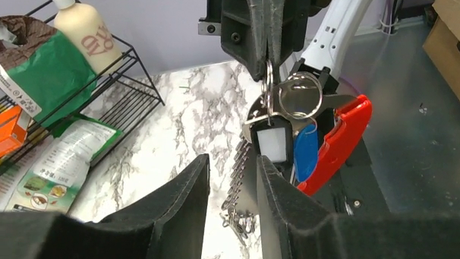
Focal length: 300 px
What's the camera's distance to the blue tag?
A) 4.1 in
B) 6.6 in
B
Could you work out how far sideways the hand has to go to line up with the blue tag?
A) left 1.6 in
B) right 1.6 in
B
